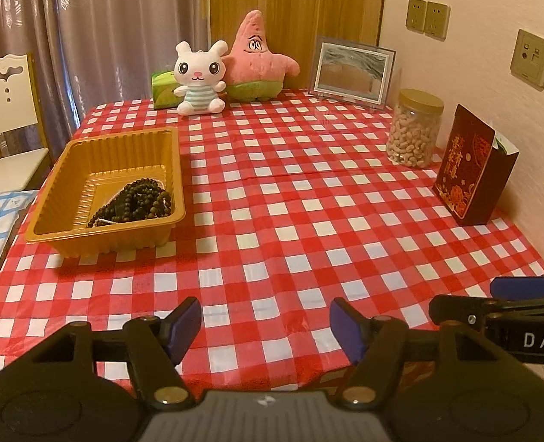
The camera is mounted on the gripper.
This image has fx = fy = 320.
Which is nearer to us in this shot, the spot at pixel column 433, row 88 or the spot at pixel column 318, row 208? Reply in plain English.
That's the spot at pixel column 318, row 208.

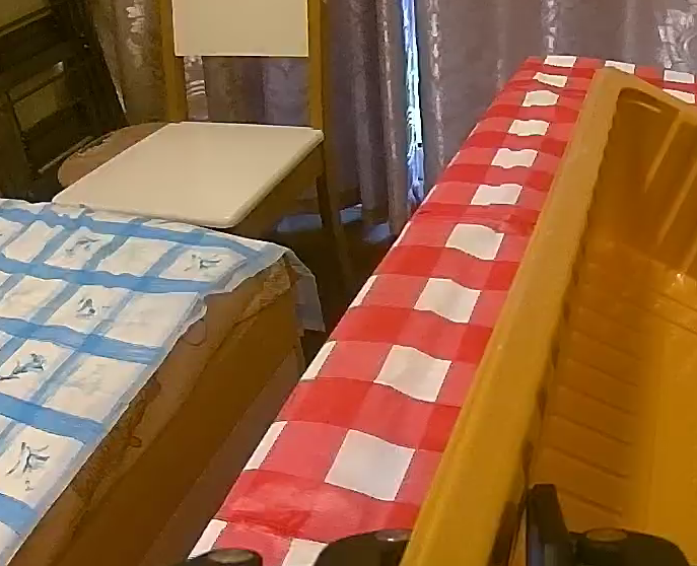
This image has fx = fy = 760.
Which is nearer to us in this shot, the spot at pixel column 110, row 147 or the spot at pixel column 191, row 520? Reply in plain English.
That's the spot at pixel column 191, row 520.

